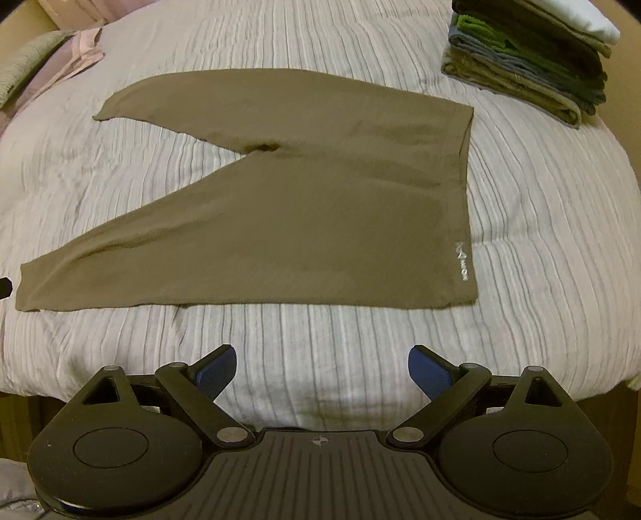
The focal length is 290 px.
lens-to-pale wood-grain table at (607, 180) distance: Not in the image
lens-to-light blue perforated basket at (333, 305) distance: Not visible
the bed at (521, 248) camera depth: 31.1 centimeters
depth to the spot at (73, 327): 37.5 centimeters
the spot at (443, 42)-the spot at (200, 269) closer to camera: The spot at (200, 269)
